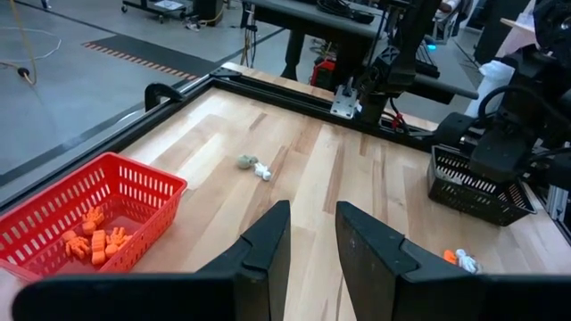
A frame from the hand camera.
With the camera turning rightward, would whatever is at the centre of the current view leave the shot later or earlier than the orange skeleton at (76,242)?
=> later
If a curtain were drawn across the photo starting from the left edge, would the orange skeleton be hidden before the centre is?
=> yes
